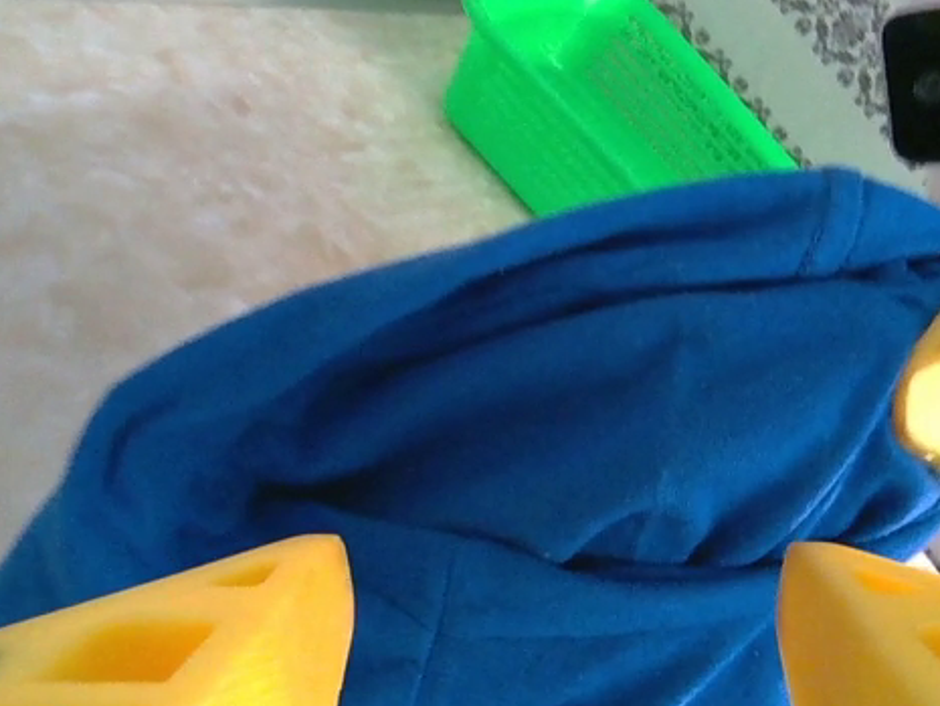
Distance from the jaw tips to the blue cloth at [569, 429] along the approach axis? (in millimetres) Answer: 56 mm
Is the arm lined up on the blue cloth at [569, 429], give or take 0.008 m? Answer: no
